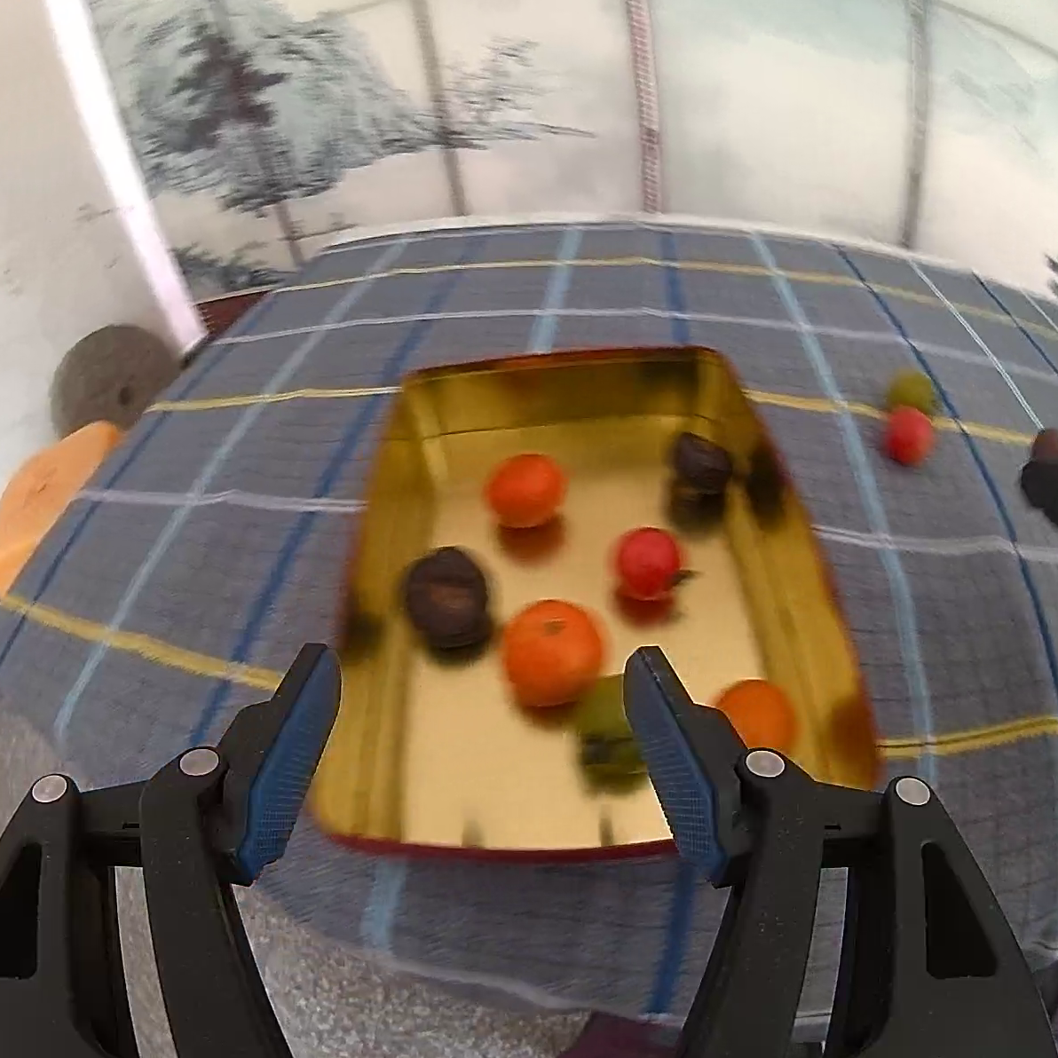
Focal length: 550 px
Width of the large round orange at (553, 644) please. (Unit: inches) 1.5
How much distance separates the camera from the large round orange at (553, 644), in inches? 7.5
How much distance separates the camera from the yellow-green fruit at (912, 388), in inches? 10.2
